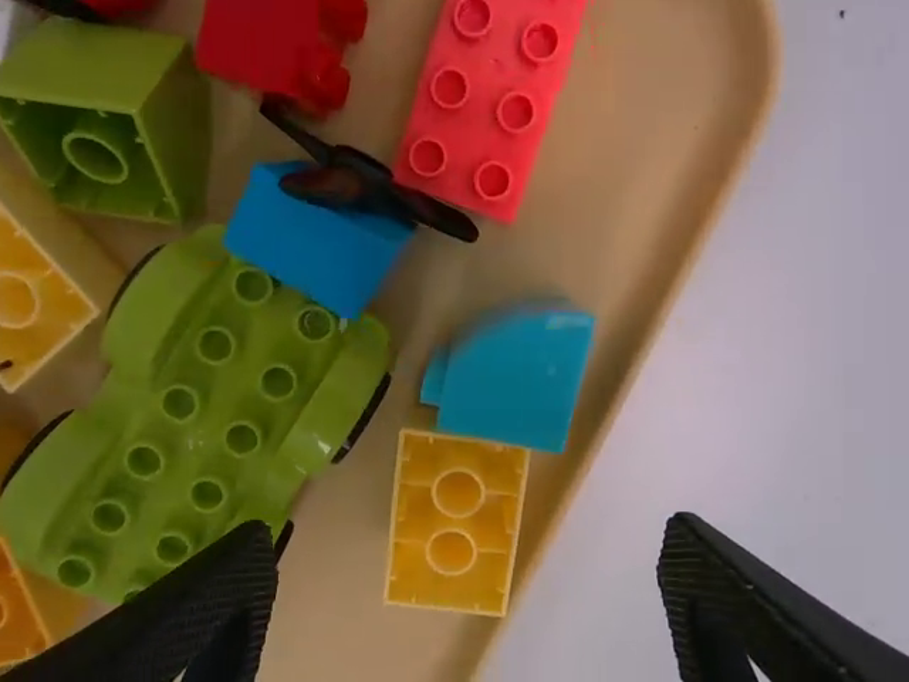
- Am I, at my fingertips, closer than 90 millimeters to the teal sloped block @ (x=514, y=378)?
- yes
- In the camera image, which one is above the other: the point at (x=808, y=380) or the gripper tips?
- the point at (x=808, y=380)
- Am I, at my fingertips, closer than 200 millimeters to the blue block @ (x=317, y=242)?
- yes
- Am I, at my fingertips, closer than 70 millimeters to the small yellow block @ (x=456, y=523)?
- yes
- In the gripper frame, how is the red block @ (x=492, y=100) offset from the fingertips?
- 6 millimeters to the right, 67 millimeters up, 74 millimeters forward
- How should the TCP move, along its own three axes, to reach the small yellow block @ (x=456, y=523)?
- 3 millimeters to the left, 30 millimeters down, 37 millimeters forward
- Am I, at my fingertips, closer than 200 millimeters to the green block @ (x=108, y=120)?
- yes
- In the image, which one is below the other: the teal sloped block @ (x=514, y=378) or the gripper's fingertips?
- the gripper's fingertips
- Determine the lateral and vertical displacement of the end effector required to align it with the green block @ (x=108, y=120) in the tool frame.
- 77 millimeters to the left, 64 millimeters up
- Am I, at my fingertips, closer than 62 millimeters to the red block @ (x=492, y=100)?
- no
